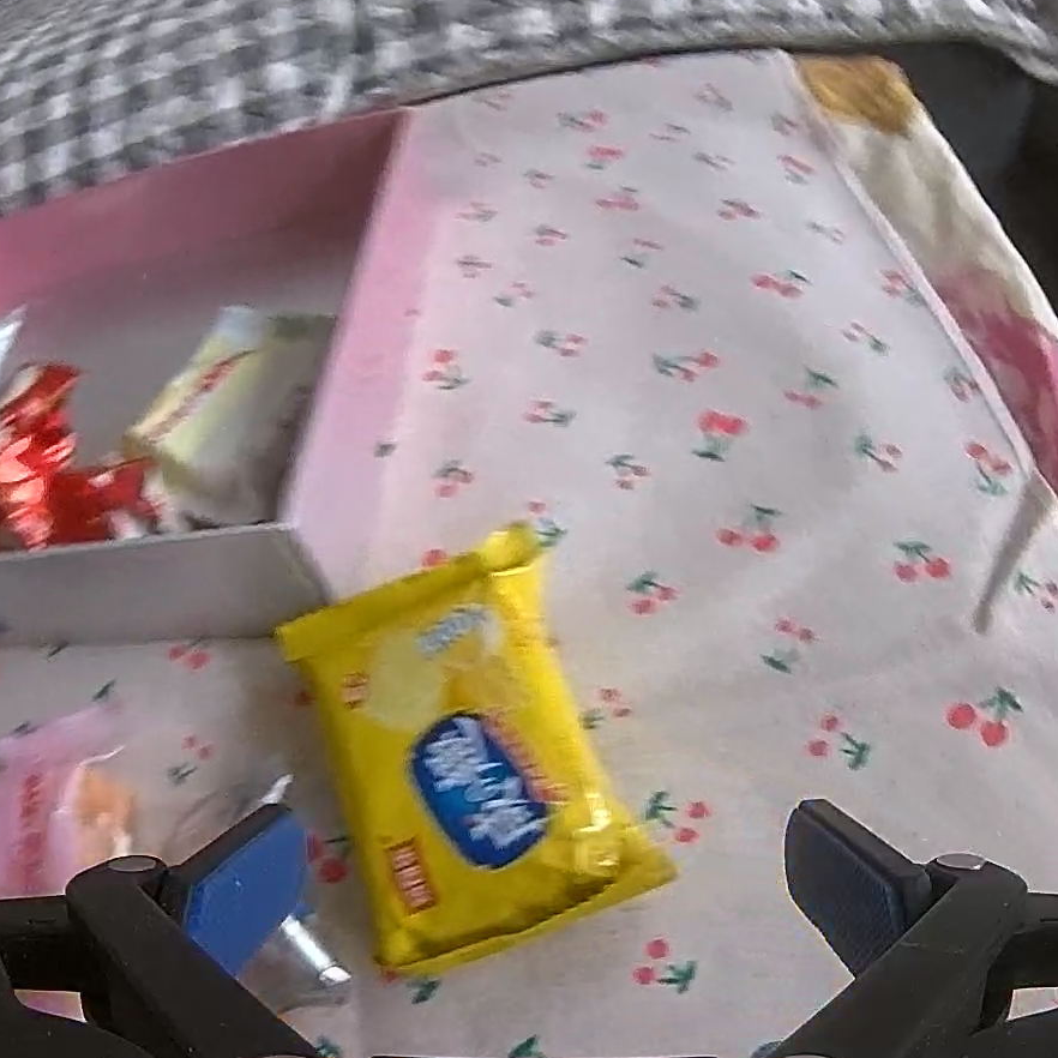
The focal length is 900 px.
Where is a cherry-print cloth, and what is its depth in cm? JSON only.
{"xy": [785, 443], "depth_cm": 23.1}
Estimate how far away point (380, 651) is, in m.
0.192
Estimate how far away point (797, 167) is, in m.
0.301
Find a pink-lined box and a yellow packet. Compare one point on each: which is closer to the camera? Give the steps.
Pink-lined box: at (67, 599), depth ≈ 21.4 cm
Yellow packet: at (473, 767), depth ≈ 17.3 cm
Depths: 17.3 < 21.4
Closer: yellow packet
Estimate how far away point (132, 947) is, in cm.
7.2
